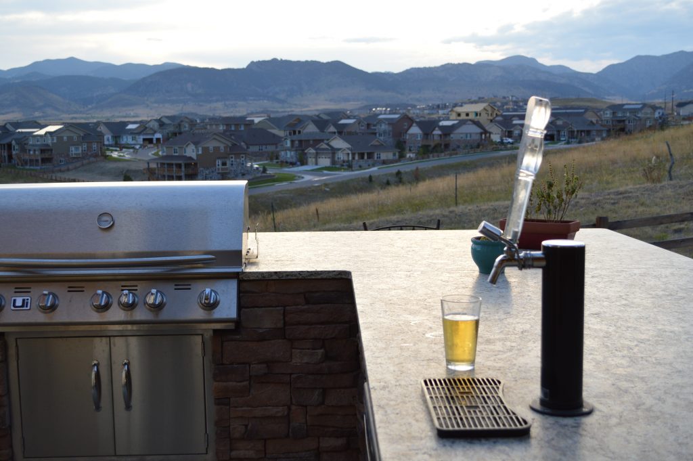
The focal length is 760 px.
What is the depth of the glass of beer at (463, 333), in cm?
203.5
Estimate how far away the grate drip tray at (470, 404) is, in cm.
175.1
